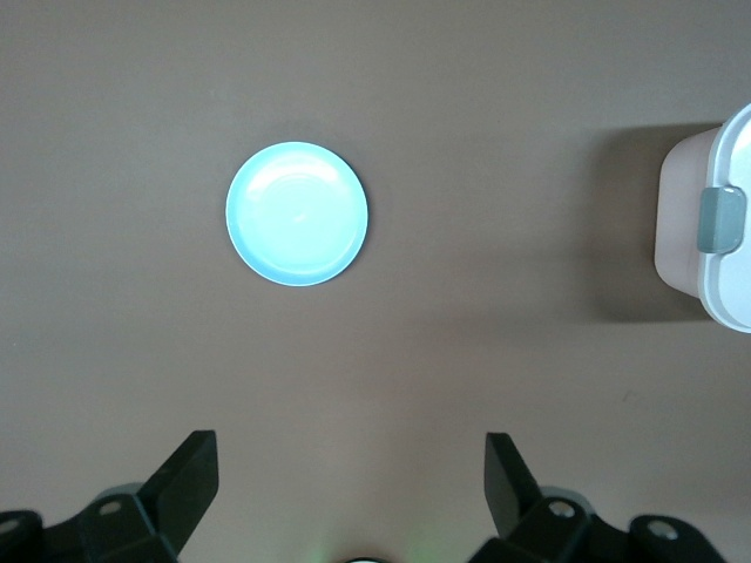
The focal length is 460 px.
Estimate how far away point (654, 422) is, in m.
0.645
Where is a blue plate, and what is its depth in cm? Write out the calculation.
Position in the image: (296, 214)
Edge pixels: (225, 214), (369, 214)
Apparent size = 369 - 225 = 144 px
Real size ≈ 18.7 cm
Depth = focal length * real size / apparent size = 460 * 18.7 / 144 = 59.7 cm
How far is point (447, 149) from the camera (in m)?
0.583
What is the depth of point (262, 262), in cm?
61.0
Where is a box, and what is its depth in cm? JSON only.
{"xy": [718, 229], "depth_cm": 43.9}
